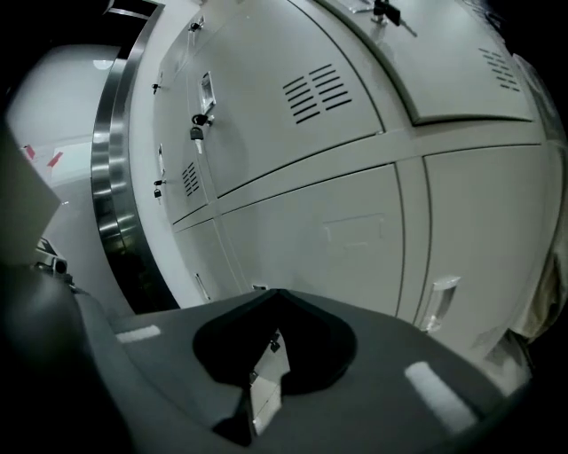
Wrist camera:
[INFO] closer to viewer the spot at 356,163 vs the spot at 272,180: The spot at 356,163
[INFO] estimated depth of the spot at 198,219: 283 mm
[INFO] estimated depth of the spot at 319,283: 180 mm
